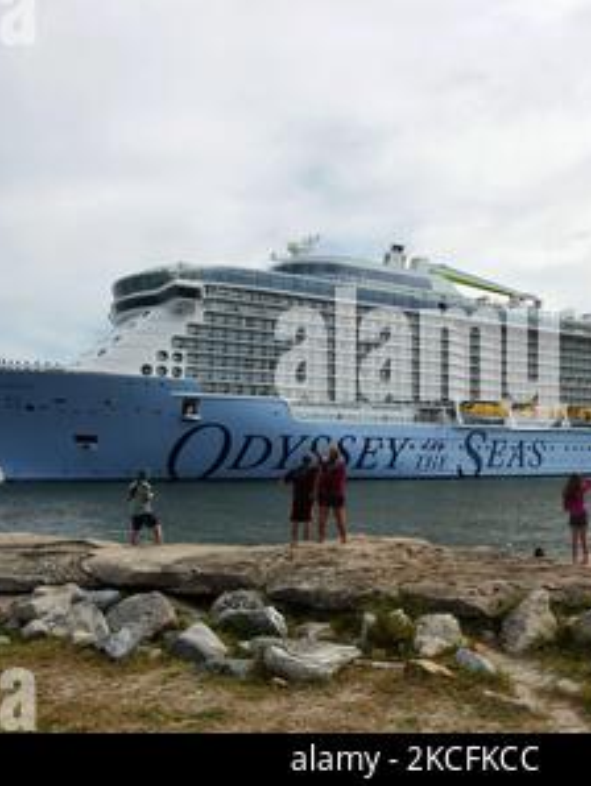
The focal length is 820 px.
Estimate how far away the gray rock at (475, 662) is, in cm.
664.5
